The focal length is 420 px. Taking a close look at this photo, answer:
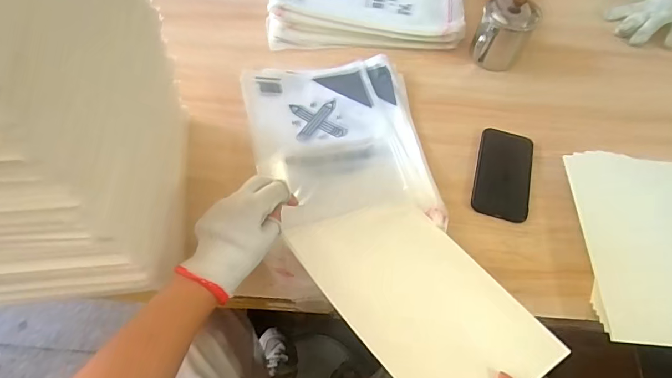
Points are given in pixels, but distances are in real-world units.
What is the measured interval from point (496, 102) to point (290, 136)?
355mm

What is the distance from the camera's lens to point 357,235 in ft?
1.699

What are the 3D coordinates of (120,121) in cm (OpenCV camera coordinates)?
(-17.4, -5.4, 34.0)

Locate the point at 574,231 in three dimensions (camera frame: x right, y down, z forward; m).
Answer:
(0.312, 0.056, 0.552)

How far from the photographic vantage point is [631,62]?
0.750 meters

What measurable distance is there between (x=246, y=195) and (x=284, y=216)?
0.083 meters

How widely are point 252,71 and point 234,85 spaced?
3.9 centimetres

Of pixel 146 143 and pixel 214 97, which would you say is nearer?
pixel 146 143

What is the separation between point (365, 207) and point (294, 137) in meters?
0.154

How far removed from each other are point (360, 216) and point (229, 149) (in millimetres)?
222

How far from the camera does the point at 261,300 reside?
489mm

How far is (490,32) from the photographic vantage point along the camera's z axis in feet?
2.169

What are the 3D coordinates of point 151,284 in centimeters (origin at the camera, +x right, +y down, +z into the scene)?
(-19.3, 10.0, 43.8)

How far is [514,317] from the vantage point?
1.419 feet

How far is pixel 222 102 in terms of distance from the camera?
647 mm

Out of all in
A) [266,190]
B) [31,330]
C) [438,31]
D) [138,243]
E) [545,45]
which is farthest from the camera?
[31,330]

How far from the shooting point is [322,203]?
21.11 inches

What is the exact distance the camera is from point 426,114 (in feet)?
2.182

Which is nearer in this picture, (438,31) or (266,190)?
(266,190)

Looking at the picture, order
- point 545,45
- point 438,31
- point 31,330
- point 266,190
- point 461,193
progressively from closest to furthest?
point 266,190, point 461,193, point 438,31, point 545,45, point 31,330

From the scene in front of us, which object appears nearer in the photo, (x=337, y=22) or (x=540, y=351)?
(x=540, y=351)

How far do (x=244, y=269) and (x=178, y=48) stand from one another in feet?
1.320

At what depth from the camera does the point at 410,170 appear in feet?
1.904
